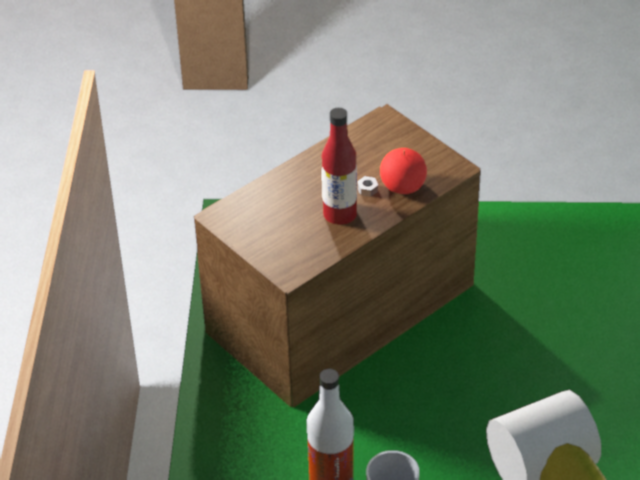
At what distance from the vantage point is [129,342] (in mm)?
3694

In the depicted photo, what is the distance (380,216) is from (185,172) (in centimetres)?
153.3

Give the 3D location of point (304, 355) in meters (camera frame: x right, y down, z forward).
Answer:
(-0.027, 0.205, 2.953)

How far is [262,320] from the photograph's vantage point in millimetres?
2936

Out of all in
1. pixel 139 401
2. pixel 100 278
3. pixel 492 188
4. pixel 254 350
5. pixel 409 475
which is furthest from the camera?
pixel 492 188

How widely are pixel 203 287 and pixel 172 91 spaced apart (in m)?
1.67

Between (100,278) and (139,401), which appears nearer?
(100,278)

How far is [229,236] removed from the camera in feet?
9.56

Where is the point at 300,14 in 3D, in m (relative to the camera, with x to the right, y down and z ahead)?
(-0.057, -0.662, 4.886)

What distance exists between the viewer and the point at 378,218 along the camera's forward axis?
2940 mm

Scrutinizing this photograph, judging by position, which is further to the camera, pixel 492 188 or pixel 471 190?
pixel 492 188

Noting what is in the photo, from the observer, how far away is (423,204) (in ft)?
9.72

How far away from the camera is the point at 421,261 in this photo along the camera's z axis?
10.022ft

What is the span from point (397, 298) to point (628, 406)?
1.513 ft

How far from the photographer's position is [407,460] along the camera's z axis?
9.225ft

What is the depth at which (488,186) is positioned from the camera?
4336 mm

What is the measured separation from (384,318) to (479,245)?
1.111 feet
